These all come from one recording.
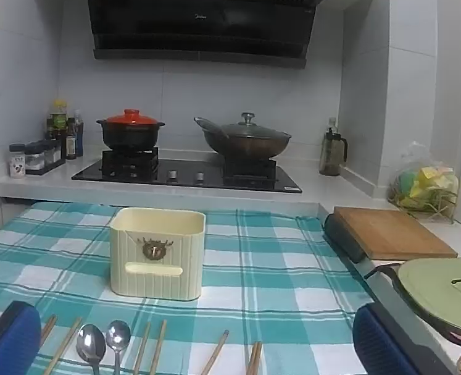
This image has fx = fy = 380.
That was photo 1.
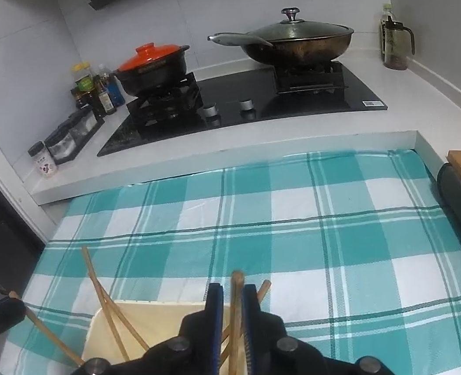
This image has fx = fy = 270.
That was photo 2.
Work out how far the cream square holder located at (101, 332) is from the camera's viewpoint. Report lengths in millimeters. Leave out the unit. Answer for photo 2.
221
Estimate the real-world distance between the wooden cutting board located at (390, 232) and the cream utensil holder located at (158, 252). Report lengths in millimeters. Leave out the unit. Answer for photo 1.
524
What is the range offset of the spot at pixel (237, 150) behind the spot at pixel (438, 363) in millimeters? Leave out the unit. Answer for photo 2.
344
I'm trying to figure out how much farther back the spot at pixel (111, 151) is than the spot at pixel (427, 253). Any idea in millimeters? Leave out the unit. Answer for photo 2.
366
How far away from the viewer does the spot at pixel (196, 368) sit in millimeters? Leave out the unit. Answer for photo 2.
69
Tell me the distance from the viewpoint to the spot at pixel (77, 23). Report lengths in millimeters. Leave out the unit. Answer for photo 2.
839
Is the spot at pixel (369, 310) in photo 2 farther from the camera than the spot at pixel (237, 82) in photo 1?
No.
